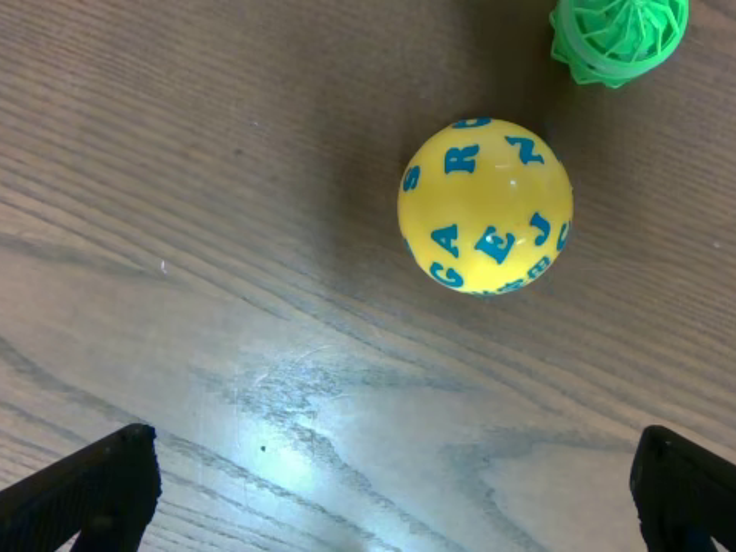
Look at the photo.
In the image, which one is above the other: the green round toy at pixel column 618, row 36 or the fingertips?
the green round toy at pixel column 618, row 36
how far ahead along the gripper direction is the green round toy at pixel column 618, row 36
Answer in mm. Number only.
149
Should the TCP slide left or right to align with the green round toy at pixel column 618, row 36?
right
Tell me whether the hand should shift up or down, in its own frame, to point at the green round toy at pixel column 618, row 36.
up
